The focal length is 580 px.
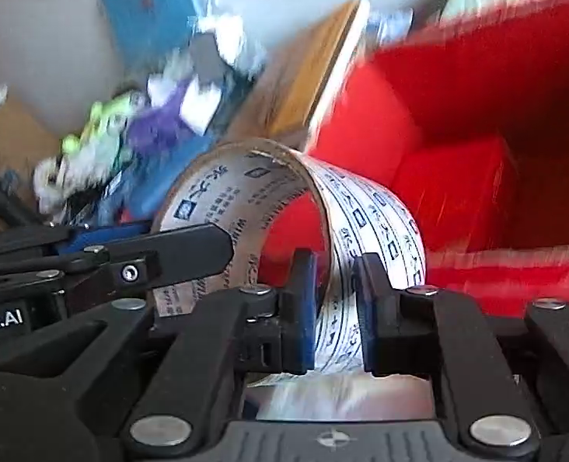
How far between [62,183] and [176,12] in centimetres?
39.1

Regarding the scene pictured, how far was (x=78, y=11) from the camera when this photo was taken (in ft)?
3.759

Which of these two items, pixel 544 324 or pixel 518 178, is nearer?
pixel 544 324

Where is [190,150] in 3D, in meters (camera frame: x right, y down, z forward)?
(-0.134, -0.111, 0.807)

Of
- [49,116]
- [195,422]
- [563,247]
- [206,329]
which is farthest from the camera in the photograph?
[49,116]

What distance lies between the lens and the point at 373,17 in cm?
75.5

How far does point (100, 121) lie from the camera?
41.65 inches

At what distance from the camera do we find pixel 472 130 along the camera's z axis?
427 millimetres

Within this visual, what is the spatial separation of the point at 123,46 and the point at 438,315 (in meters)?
1.064

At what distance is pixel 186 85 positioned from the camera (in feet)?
2.961

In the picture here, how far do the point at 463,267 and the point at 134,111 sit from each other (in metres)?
0.874

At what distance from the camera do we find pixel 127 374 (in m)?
0.082

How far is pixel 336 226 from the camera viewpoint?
140 mm

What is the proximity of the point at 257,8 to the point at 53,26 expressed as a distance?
58.4 cm

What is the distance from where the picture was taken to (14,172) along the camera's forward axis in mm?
1190

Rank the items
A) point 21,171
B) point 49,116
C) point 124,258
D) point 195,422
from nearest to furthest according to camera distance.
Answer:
1. point 195,422
2. point 124,258
3. point 21,171
4. point 49,116

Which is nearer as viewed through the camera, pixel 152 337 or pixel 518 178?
pixel 152 337

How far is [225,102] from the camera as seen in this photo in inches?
36.25

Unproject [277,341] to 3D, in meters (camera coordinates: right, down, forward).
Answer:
(-0.001, 0.019, 0.100)

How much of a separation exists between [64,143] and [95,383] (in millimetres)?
1117

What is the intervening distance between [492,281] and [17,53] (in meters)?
1.495

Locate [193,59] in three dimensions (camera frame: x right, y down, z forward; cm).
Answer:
(-14.6, -26.3, 87.1)

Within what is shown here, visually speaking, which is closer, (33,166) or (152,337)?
(152,337)
